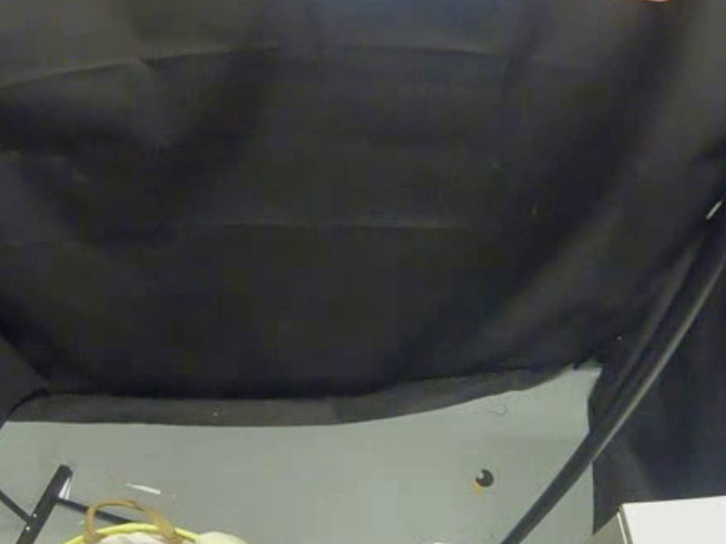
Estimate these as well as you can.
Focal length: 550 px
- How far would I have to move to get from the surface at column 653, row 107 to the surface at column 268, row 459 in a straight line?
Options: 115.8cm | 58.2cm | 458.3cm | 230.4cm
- 115.8cm
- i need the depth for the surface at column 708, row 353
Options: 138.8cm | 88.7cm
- 88.7cm
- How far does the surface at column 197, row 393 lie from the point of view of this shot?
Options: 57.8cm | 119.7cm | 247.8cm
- 119.7cm
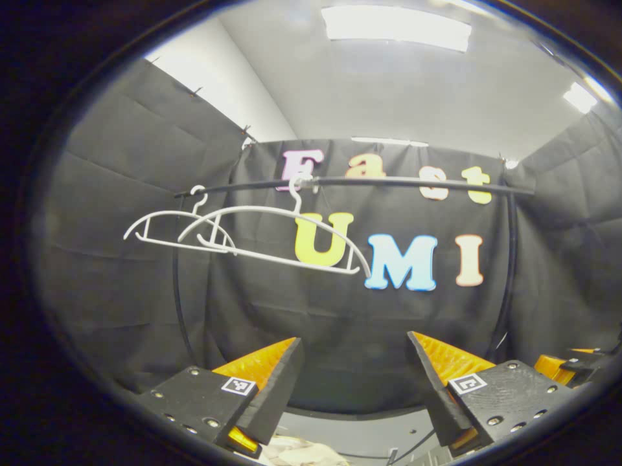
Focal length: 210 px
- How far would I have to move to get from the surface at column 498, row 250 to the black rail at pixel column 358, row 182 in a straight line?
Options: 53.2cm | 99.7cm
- 99.7cm
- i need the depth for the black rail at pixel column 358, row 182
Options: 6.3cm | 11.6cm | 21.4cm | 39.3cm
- 39.3cm
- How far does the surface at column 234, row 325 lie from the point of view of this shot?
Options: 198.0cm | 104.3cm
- 104.3cm
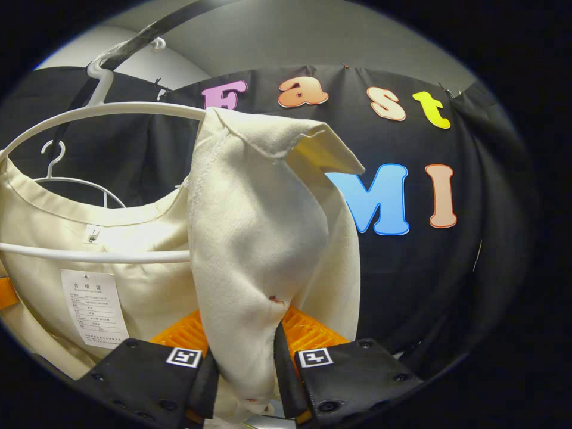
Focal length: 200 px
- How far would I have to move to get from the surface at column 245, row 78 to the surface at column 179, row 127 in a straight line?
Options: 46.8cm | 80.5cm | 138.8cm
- 46.8cm
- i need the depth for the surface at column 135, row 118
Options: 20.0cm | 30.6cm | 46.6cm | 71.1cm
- 71.1cm
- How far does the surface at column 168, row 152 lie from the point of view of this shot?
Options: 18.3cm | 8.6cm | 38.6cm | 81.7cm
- 81.7cm
